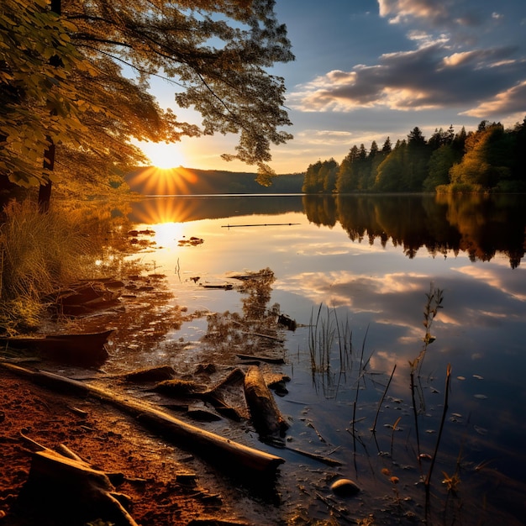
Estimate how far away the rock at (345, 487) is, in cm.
370.7
